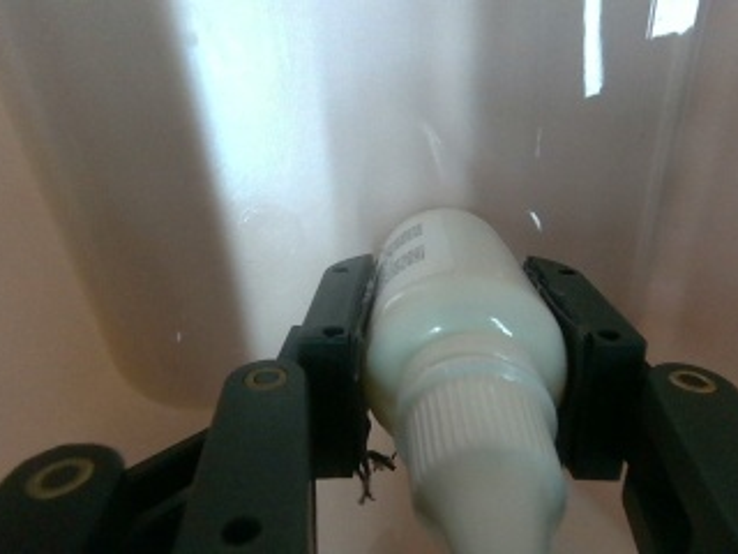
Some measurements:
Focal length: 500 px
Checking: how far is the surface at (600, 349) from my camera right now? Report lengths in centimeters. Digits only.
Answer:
7.3
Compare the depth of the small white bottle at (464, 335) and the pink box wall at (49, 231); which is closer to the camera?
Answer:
small white bottle
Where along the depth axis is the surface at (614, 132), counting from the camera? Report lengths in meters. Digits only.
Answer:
0.111
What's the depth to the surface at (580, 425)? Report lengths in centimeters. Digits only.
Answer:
7.8
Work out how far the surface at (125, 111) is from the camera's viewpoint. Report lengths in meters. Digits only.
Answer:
0.107
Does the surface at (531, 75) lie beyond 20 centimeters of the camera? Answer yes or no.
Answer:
No
